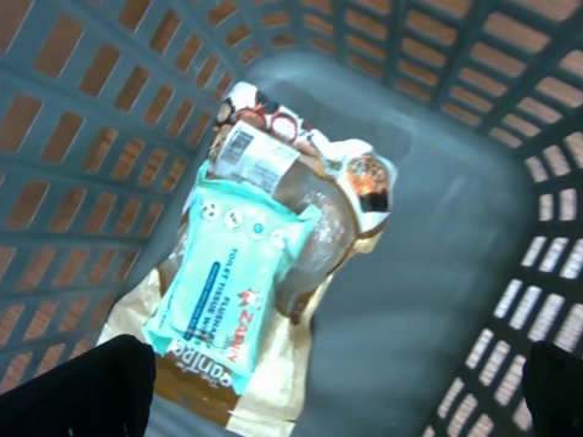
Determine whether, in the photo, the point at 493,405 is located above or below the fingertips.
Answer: below
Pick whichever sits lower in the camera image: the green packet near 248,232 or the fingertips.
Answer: the fingertips
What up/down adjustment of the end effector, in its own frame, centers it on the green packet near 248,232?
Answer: down: 3.5 cm
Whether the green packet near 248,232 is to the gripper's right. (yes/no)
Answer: no
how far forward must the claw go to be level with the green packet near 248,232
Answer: 13.1 cm
